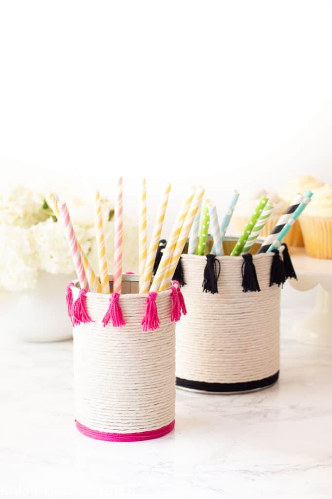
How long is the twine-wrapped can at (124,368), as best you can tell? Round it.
0.12 m
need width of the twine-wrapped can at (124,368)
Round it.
0.07 m
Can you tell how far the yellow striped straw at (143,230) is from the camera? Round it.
0.84 m
